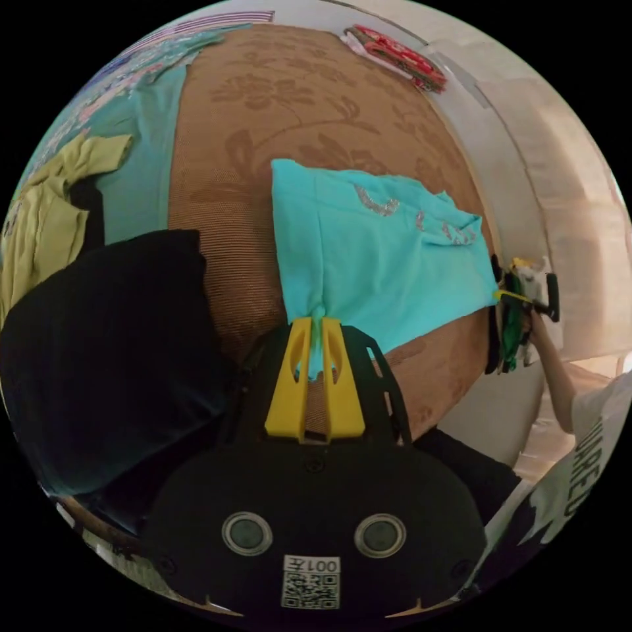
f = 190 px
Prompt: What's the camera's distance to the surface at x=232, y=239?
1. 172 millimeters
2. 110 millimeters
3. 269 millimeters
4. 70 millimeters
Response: 1. 172 millimeters

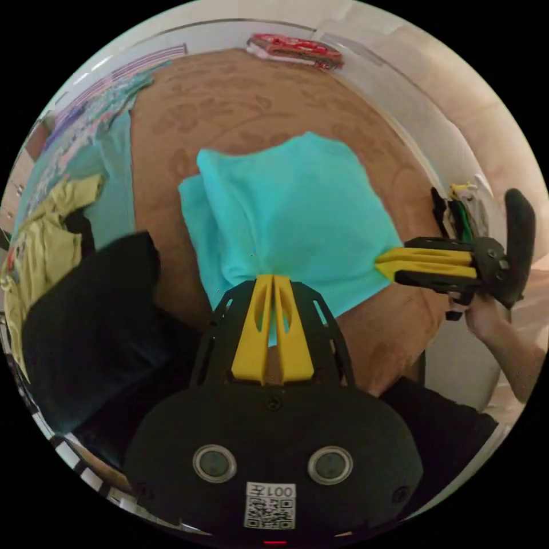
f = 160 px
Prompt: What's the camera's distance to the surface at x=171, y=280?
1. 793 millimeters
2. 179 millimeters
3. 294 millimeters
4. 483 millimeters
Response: 2. 179 millimeters

